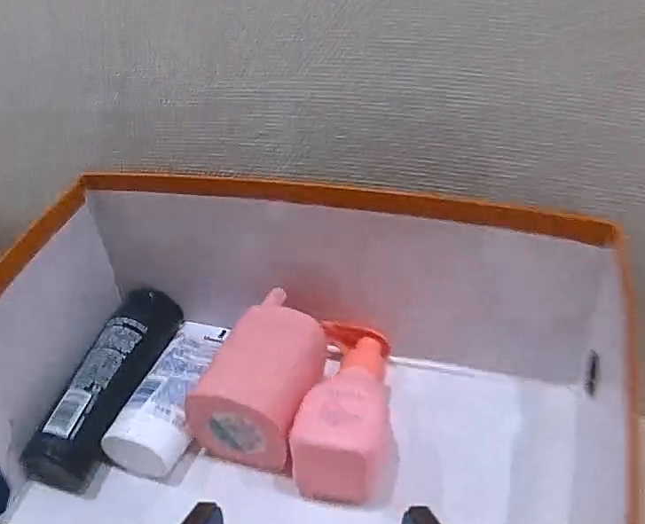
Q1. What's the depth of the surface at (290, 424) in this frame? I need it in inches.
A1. ~13.4 in

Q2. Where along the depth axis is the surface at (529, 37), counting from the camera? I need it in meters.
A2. ~0.334 m

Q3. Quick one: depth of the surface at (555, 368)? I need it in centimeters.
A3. ~38.5 cm

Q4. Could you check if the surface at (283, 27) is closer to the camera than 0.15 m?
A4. No

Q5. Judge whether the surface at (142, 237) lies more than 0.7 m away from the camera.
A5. No

